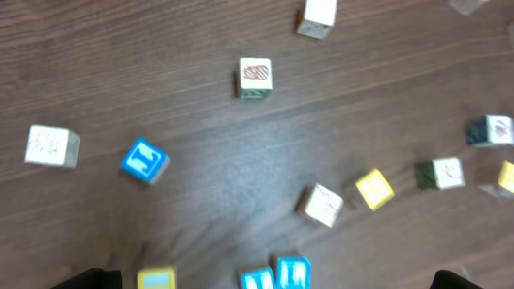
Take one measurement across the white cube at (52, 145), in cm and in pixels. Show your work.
Actual size ≈ 3.2 cm
Edges: (50, 165), (55, 127)
Size in pixels = sqrt((55 - 50)^2 + (165 - 127)^2) = 38 px
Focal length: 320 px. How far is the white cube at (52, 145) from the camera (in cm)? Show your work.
Distance = focal length * actual size / size in pixels = 320 * 3.2 / 38 = 26.9 cm
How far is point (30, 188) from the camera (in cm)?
28.8
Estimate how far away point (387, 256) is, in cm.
34.5
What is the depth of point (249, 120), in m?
0.33
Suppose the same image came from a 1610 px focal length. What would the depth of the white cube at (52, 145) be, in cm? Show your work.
Distance = focal length * actual size / size in pixels = 1610 * 3.2 / 38 = 135.6 cm
